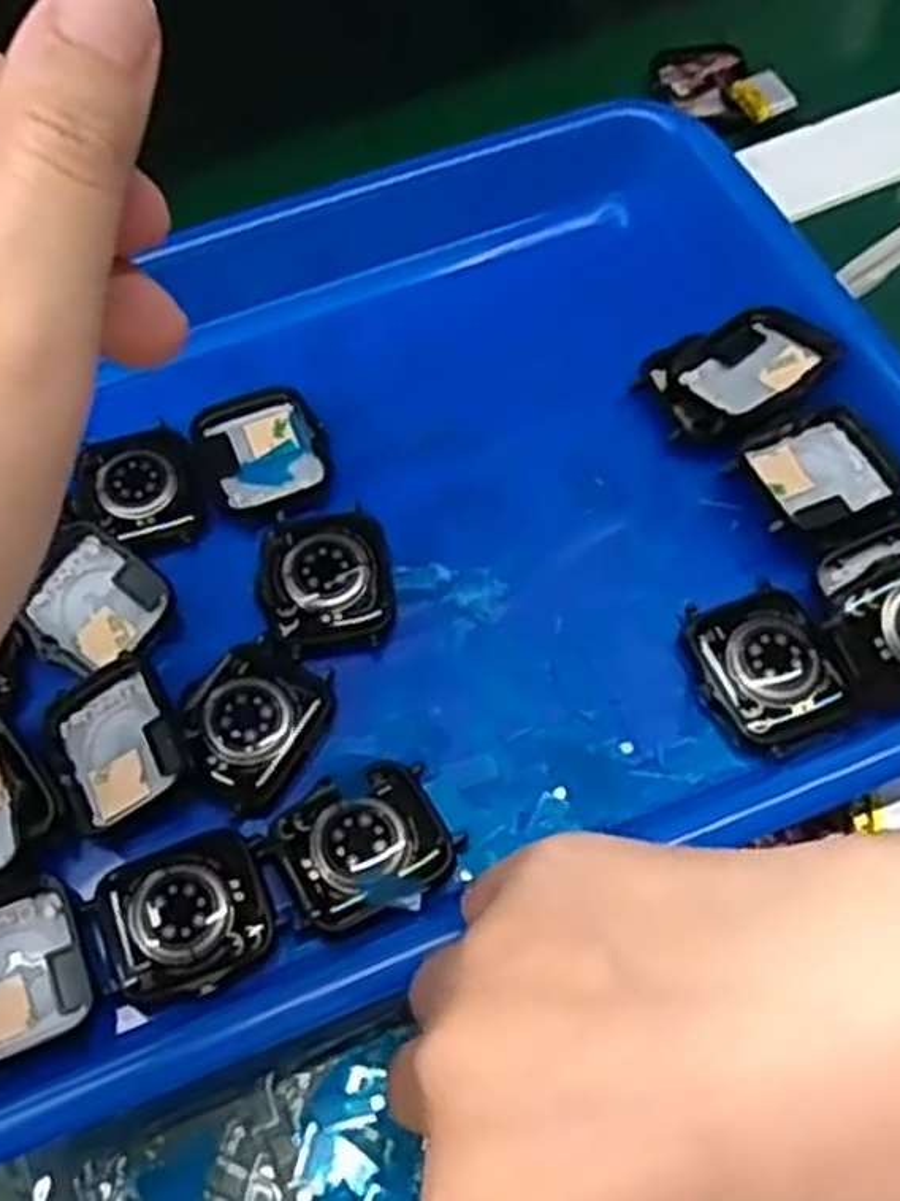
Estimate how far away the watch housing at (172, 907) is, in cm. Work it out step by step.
Endpoints: (103, 955), (267, 894)
True size: about 4.4 cm
Size in the image = sqrt((267 - 103)^2 + (955 - 894)^2) = 175 px
Focal length: about 1140 px
Depth = focal length * true size / size in the image = 1140 * 4.4 / 175 = 28.7 cm
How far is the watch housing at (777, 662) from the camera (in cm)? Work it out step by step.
Endpoints: (695, 609), (777, 757)
True size: about 4.6 cm
Size in the image = sqrt((777 - 695)^2 + (757 - 609)^2) = 169 px
Depth = focal length * true size / size in the image = 1140 * 4.6 / 169 = 31.0 cm
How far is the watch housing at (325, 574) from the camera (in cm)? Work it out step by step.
Endpoints: (324, 514), (324, 654)
True size: about 4.0 cm
Size in the image = 654 - 514 = 140 px
Depth = focal length * true size / size in the image = 1140 * 4.0 / 140 = 32.6 cm
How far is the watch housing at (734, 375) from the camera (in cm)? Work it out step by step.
Endpoints: (668, 417), (829, 336)
True size: about 5.5 cm
Size in the image = sqrt((829 - 668)^2 + (417 - 336)^2) = 180 px
Depth = focal length * true size / size in the image = 1140 * 5.5 / 180 = 34.8 cm
